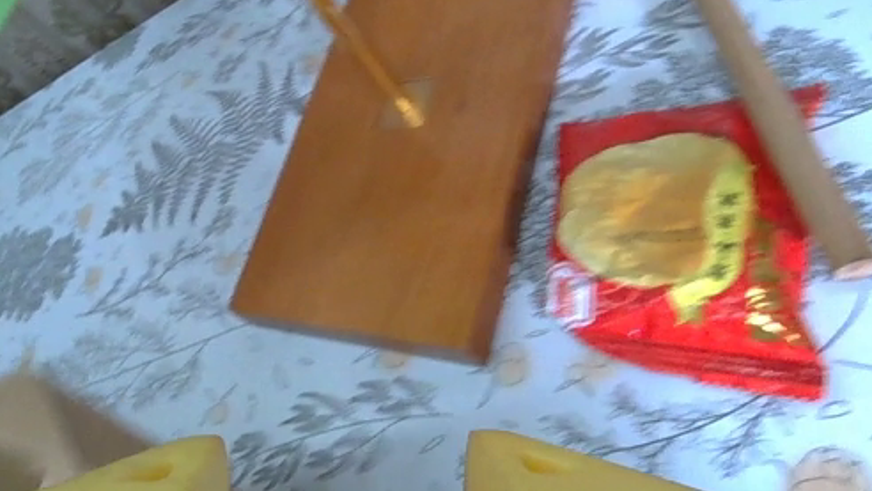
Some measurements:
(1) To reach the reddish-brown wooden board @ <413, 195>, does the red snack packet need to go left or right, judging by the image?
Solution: left
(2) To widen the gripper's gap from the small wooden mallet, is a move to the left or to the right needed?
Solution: left
